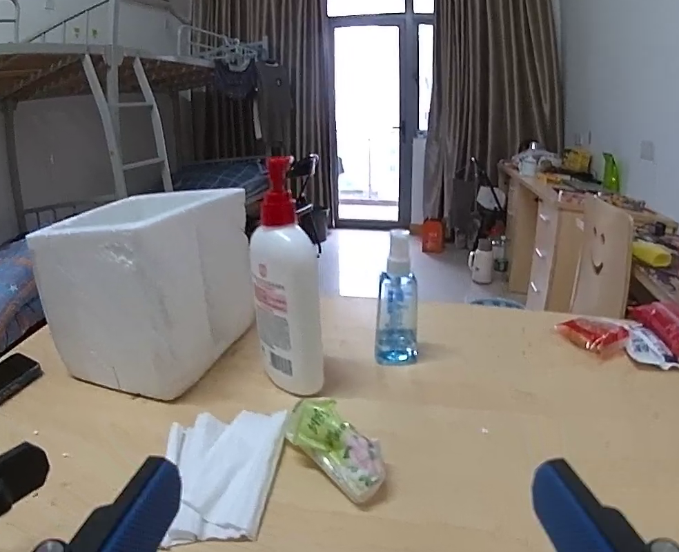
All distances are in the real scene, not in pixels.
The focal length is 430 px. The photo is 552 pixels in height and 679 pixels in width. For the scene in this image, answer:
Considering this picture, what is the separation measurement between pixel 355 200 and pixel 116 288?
3.775m

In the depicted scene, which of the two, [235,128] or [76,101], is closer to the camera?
[76,101]

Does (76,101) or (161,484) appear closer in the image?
(161,484)

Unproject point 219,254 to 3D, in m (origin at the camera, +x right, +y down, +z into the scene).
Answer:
(-0.120, -0.023, 0.414)

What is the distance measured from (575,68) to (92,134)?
12.025 feet

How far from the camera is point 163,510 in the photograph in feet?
0.294

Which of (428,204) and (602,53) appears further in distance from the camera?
(428,204)

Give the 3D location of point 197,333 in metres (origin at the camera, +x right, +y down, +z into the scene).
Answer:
(-0.134, 0.051, 0.380)

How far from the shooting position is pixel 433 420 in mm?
323

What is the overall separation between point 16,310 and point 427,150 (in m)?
3.230

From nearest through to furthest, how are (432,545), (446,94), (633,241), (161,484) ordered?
(161,484), (432,545), (633,241), (446,94)

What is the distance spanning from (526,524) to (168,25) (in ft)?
14.272

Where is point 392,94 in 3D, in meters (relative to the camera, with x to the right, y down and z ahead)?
(0.458, -1.663, 3.590)

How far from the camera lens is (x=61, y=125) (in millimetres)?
2384

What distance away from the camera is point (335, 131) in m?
3.700

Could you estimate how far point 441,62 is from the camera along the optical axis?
3186 mm

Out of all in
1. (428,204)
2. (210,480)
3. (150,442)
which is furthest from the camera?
(428,204)

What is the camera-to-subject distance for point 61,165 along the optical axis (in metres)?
2.442

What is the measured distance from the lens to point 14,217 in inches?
81.65

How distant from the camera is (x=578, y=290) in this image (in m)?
1.076

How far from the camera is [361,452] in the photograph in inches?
9.74

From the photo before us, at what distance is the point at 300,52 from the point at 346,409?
376.4 cm

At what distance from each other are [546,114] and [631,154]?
4.815 ft
